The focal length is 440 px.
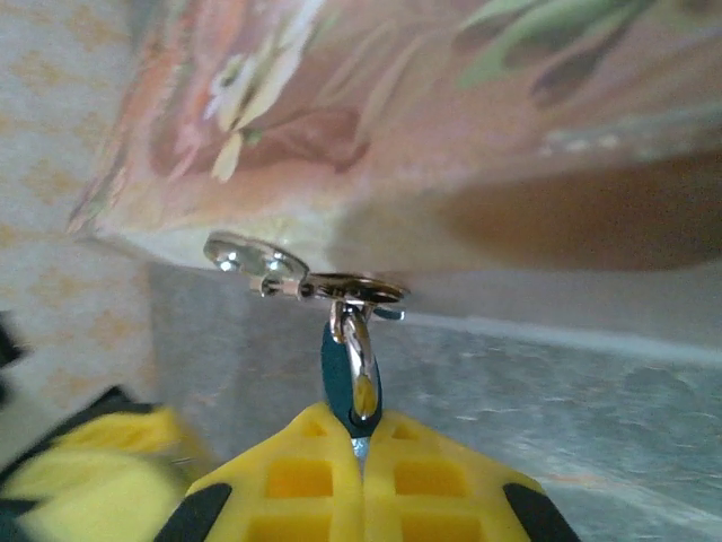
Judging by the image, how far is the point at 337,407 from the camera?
0.085m

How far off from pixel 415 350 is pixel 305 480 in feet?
0.545

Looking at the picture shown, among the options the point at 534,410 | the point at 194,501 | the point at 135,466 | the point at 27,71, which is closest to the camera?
the point at 194,501

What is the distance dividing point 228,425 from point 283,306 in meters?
0.170

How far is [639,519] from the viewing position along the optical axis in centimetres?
15.7

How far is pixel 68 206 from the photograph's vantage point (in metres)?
0.607

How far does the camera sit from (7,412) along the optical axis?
17.4 centimetres

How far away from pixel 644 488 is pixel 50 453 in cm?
21.1

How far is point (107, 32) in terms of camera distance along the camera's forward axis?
627mm

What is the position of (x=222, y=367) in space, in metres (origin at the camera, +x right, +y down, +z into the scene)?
(-0.137, 0.096, 0.422)

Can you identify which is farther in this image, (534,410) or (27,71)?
(27,71)

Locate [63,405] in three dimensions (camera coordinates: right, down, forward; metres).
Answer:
(-0.426, 0.195, 0.616)

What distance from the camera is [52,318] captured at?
1.975 ft

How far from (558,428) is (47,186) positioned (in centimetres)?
67.9

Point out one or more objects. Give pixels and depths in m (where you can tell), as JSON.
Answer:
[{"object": "silvery shackle", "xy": [357, 339], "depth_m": 0.082}, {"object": "tin", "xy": [451, 102]}]

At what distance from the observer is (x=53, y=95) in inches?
23.23

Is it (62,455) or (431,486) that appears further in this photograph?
(62,455)

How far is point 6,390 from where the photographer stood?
17.3 centimetres
